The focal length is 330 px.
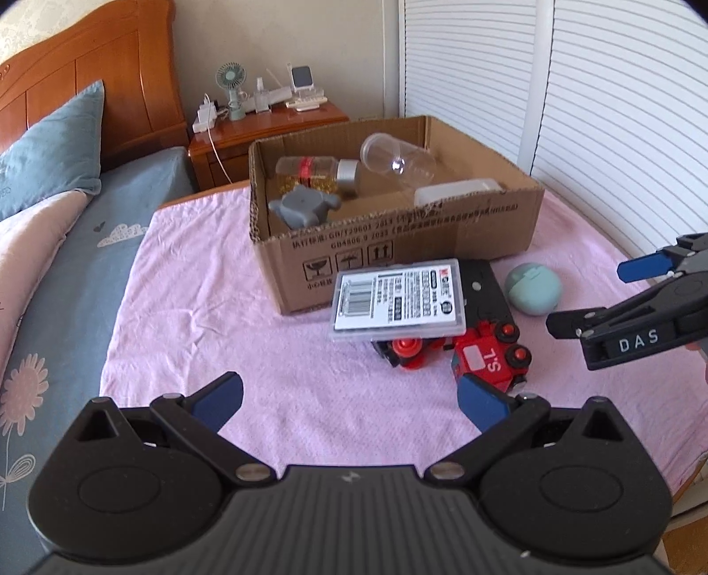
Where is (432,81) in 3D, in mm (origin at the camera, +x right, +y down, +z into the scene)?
(281, -725, 914)

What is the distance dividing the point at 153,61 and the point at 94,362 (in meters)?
0.934

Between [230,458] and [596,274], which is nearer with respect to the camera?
[230,458]

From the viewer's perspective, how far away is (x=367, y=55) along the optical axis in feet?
3.412

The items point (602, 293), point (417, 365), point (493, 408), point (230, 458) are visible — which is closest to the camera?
point (230, 458)

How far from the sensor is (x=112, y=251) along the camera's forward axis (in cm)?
50.0

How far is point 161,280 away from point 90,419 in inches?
10.67

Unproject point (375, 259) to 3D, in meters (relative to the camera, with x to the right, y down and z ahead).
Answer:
(0.019, -0.028, 0.244)

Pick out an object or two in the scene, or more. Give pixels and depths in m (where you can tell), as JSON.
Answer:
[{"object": "cardboard box", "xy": [398, 248], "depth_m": 0.242}, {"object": "blue pillow", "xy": [49, 146]}, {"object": "clear labelled case", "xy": [398, 301]}, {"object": "wooden nightstand", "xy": [266, 128], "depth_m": 0.802}, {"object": "pink cloth", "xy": [221, 310], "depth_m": 0.269}, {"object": "red toy truck", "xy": [482, 354], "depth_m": 0.194}]

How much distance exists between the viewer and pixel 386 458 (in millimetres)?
180

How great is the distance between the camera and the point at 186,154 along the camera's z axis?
0.838 meters

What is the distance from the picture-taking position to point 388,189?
0.364 m

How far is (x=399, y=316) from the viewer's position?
20.0 cm

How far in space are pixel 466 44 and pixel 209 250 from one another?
0.876 m

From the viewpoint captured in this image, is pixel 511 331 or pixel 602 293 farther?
pixel 602 293

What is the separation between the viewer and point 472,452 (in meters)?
0.066

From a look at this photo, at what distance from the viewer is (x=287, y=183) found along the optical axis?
0.345 meters
